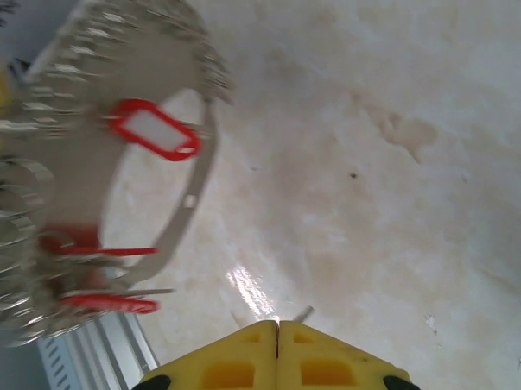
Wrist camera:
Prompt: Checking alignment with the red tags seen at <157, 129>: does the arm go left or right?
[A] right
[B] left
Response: [B] left

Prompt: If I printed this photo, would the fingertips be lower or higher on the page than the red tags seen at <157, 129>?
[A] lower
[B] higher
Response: [A] lower

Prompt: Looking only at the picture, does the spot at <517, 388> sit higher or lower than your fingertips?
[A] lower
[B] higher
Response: [A] lower

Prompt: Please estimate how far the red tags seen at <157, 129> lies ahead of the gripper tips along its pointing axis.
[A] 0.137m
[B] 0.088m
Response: [B] 0.088m

